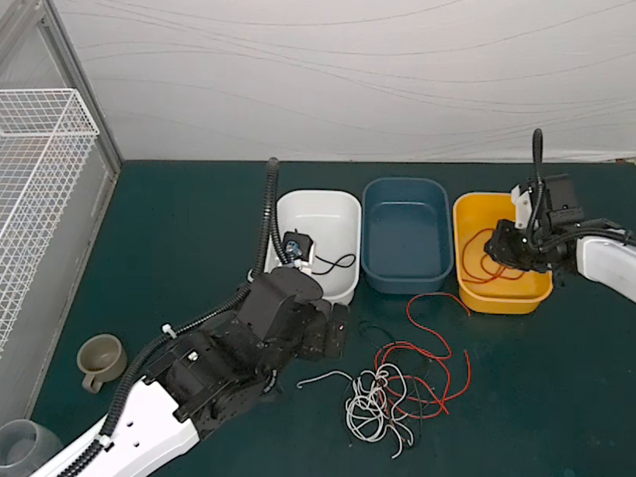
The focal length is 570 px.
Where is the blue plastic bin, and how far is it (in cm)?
(408, 225), 112.8 cm
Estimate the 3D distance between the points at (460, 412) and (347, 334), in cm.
31.7
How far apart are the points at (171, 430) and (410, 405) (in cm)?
49.7
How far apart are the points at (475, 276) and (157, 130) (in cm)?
71.7
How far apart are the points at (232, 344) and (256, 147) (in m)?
0.736
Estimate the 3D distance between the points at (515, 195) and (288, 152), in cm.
52.0
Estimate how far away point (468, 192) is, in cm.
108.5
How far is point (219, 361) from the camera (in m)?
0.523
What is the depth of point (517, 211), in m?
0.923
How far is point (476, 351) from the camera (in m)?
0.958
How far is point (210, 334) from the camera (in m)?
0.558
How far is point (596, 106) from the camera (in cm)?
116.2
